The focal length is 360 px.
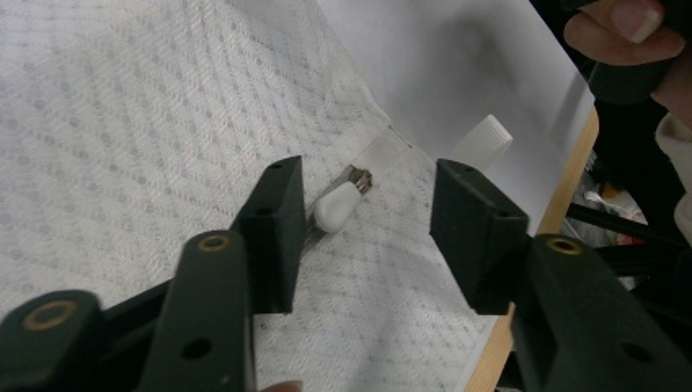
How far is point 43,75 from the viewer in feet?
0.317

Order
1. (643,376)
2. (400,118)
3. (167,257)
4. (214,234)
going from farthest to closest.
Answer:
(400,118) > (167,257) > (214,234) > (643,376)

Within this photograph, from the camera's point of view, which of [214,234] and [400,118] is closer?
[214,234]

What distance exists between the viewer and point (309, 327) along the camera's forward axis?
4.52 inches

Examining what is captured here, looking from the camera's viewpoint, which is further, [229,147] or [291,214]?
[229,147]

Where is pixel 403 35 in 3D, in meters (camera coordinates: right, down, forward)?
(0.028, -0.079, 0.173)

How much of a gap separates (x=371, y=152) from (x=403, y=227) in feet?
0.107

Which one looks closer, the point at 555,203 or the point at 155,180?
the point at 155,180

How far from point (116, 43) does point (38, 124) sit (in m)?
0.033

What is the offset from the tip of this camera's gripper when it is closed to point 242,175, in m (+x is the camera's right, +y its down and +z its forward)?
(-0.039, -0.002, 0.008)

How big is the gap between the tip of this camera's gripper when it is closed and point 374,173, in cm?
3.2

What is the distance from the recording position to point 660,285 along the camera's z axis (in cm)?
107.8

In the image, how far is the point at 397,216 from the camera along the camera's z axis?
0.142 m

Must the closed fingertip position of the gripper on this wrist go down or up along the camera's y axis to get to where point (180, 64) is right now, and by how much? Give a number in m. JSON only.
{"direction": "up", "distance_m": 0.038}

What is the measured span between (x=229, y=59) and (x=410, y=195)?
0.281 ft

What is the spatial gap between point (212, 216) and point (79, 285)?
37 mm

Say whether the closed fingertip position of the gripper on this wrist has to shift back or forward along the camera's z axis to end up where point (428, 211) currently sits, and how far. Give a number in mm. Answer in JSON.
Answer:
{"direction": "forward", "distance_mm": 43}

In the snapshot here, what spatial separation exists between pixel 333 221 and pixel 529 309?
55 mm

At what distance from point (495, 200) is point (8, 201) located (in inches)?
4.65

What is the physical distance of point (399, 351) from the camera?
0.128 m

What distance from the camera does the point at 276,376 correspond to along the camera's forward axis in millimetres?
106

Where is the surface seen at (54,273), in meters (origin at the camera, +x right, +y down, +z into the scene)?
(-0.073, 0.019, 0.087)

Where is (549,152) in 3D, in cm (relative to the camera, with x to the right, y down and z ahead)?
(12.0, -2.6, 20.8)

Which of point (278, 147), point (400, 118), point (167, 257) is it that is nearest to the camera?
point (167, 257)

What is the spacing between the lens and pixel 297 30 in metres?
0.139

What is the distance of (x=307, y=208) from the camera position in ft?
0.407

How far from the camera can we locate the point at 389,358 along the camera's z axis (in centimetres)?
12.5
